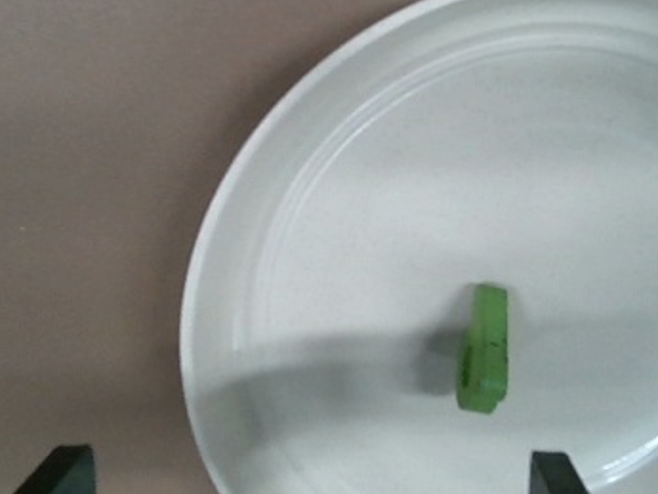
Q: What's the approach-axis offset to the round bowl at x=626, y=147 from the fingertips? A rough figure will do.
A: 4 centimetres
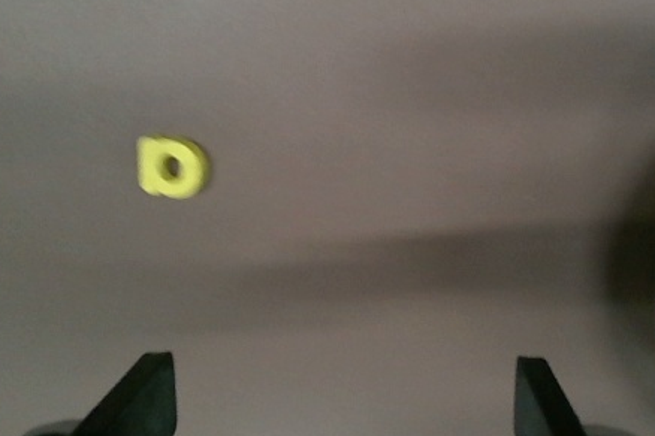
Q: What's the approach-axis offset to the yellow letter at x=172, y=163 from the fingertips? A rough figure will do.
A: 9 centimetres
